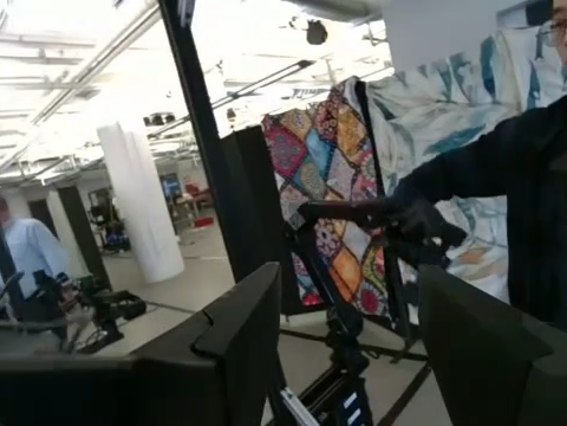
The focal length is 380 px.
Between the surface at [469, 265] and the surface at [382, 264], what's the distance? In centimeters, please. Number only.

60.2

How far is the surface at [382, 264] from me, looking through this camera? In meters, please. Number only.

2.572

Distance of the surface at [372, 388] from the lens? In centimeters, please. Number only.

218.3

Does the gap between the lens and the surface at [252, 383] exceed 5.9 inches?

No.

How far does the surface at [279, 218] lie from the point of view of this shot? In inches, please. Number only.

134.7

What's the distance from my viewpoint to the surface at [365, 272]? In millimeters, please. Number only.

2817

